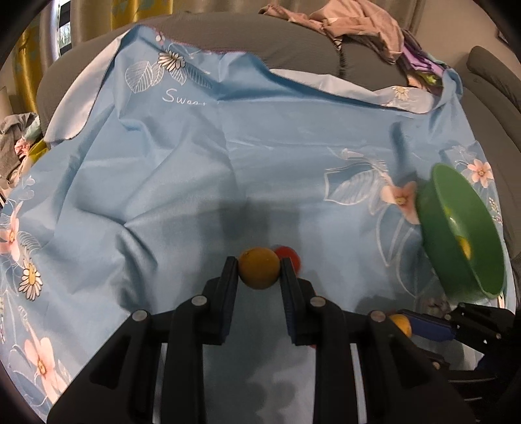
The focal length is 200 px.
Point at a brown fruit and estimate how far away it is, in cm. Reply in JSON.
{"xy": [259, 264], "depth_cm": 10.8}
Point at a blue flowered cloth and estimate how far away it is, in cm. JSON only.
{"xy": [190, 158], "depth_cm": 19.5}
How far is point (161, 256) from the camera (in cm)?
15.7
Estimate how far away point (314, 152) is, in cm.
26.6
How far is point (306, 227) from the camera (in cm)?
19.1
